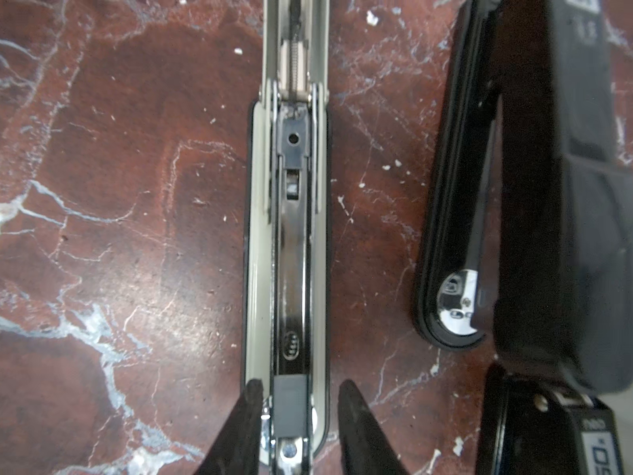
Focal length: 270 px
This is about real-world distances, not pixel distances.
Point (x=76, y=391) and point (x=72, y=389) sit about 2 millimeters from each other.
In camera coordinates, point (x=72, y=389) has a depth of 112 millimeters.
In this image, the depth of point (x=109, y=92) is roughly 112 millimeters.
